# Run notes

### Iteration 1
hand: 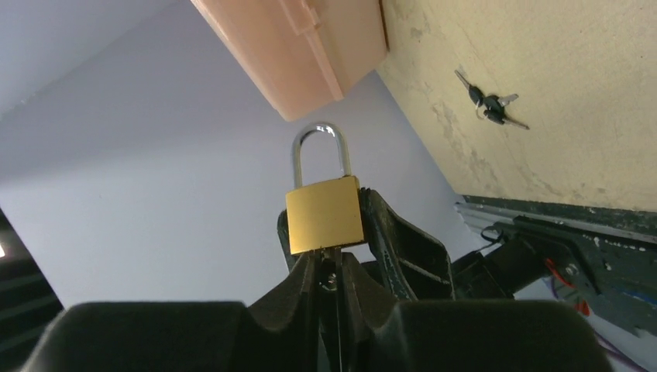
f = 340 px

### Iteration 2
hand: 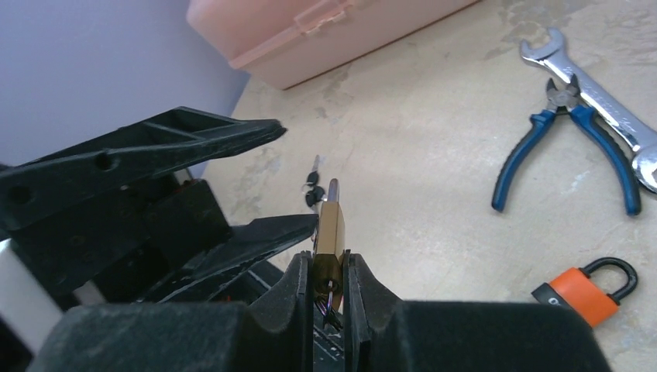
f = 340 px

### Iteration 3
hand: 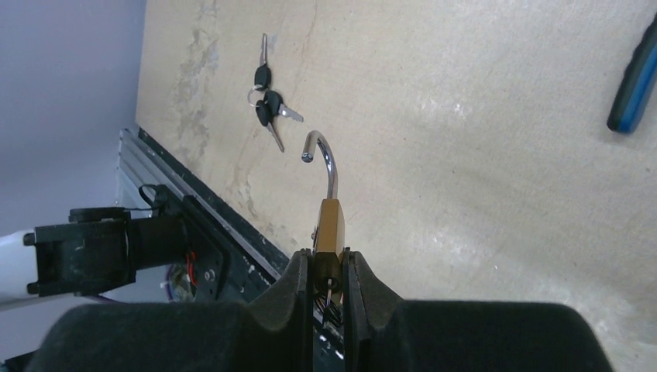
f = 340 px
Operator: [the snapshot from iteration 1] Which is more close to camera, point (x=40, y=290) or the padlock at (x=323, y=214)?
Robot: the padlock at (x=323, y=214)
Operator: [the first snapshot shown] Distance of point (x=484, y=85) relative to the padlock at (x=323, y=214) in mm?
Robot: 292 millimeters
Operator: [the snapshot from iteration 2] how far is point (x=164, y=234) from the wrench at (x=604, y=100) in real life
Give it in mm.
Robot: 390 millimeters
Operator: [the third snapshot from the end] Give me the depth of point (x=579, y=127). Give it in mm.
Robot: 265 millimeters
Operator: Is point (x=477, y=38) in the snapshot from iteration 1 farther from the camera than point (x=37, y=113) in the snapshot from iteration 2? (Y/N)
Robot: N
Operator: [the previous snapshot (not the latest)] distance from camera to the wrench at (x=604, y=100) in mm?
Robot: 314 millimeters
